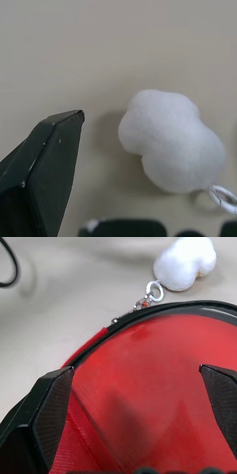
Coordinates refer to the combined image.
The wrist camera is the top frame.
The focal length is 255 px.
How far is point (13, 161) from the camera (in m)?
0.064
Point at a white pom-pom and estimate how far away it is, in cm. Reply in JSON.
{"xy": [171, 139], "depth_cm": 11.7}
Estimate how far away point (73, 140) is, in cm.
9.0
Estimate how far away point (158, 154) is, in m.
0.118
